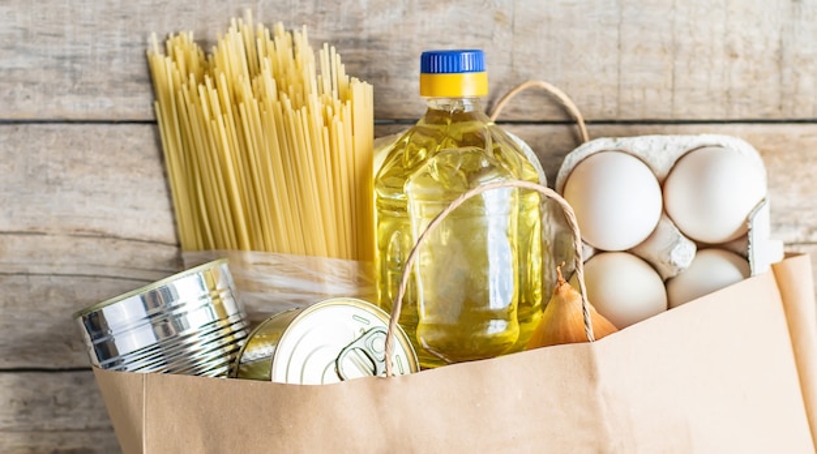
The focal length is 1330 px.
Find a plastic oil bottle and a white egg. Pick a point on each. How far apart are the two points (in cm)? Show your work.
Plastic oil bottle: at (474, 238), depth ≈ 60.0 cm
White egg: at (614, 200), depth ≈ 60.4 cm
Difference across the image ≈ 6.6 cm
Depth difference = 60.4 - 60.0 = 0.4 cm
Distance = √(difference across the image² + depth difference²) = √(6.6² + 0.4²) = 6.6 cm
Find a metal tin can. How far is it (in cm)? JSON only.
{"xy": [324, 345], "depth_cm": 56.0}
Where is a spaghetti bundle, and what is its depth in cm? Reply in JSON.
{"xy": [265, 142], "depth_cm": 61.2}
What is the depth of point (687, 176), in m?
0.611
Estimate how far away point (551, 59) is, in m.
0.648
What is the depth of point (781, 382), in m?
0.591
